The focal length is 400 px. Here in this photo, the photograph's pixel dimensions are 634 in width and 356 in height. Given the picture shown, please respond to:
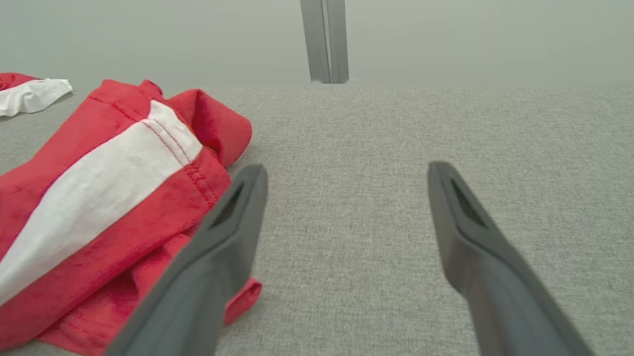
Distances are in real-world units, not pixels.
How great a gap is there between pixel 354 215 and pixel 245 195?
0.169 metres

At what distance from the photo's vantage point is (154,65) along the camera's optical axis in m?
0.809

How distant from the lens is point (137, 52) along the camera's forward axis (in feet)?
2.617

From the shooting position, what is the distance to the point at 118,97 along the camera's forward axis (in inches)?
9.68

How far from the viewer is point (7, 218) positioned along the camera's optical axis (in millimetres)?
206

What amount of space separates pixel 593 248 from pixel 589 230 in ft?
0.048

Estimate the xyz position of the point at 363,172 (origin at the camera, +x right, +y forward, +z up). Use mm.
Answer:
(35, 292, 4)

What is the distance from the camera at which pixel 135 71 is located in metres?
0.826

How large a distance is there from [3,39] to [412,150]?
0.953 metres

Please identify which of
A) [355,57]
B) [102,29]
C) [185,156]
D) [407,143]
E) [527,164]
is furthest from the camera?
[102,29]

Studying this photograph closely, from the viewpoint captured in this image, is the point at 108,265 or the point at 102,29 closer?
the point at 108,265

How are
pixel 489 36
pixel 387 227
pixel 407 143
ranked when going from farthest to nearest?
pixel 489 36, pixel 407 143, pixel 387 227

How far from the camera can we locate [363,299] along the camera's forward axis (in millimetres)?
213

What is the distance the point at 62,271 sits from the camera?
0.198m

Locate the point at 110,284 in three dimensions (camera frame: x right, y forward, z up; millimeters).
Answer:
(-107, 217, -55)

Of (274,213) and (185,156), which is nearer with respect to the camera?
(185,156)

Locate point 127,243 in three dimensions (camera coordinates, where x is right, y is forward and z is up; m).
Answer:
(-0.093, 0.204, -0.032)

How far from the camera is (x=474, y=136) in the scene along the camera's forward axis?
318 millimetres

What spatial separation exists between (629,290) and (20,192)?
1.028 ft

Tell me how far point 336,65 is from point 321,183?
500 millimetres

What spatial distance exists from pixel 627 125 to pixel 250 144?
31.4cm

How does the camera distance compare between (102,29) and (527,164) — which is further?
(102,29)

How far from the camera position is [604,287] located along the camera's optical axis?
203 millimetres
